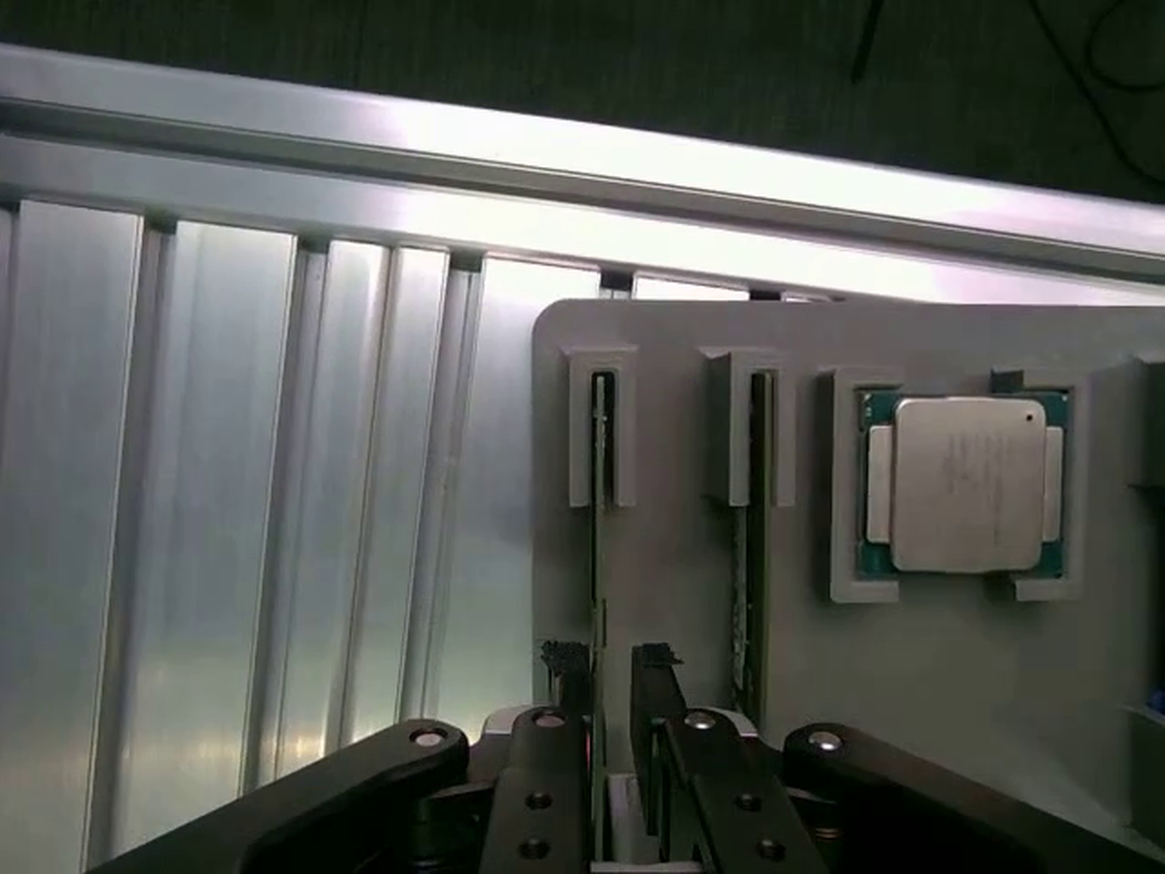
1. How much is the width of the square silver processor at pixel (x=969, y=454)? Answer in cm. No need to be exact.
4 centimetres.
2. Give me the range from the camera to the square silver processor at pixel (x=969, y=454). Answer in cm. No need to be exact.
17 centimetres.
